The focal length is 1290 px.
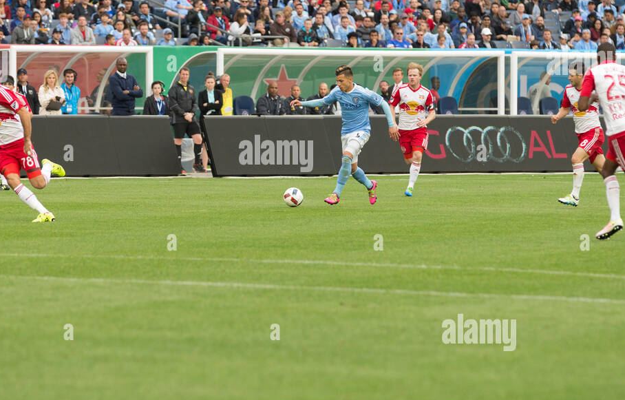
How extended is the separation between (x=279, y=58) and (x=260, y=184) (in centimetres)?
697

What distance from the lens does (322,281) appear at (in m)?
10.7

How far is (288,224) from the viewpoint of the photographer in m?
15.8

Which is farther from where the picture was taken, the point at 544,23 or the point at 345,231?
the point at 544,23

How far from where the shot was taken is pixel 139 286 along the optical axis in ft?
34.0

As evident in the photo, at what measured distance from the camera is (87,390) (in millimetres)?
6708

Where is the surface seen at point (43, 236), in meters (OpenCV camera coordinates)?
(-2.99, 0.40, 14.25)

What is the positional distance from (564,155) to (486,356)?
70.6 feet

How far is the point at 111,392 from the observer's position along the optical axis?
667 cm

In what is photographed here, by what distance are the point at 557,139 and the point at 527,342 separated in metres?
21.1

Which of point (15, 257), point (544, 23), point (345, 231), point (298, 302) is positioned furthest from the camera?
point (544, 23)

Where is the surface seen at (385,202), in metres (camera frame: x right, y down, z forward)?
(1.11, 0.03, 19.63)

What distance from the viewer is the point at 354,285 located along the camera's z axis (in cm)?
1051

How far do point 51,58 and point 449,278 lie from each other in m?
19.3

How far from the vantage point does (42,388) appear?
6.73 m

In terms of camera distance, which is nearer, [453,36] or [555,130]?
[555,130]

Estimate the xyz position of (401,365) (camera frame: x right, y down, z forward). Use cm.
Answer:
(51, 94, 738)

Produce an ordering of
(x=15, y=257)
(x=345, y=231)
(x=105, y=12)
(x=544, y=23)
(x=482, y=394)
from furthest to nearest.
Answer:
(x=544, y=23) > (x=105, y=12) > (x=345, y=231) > (x=15, y=257) > (x=482, y=394)

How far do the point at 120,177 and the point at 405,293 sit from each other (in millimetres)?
16506

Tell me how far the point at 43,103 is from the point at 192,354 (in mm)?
20089

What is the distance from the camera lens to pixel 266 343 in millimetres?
7978

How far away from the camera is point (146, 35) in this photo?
102 feet

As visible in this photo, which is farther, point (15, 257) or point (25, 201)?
point (25, 201)
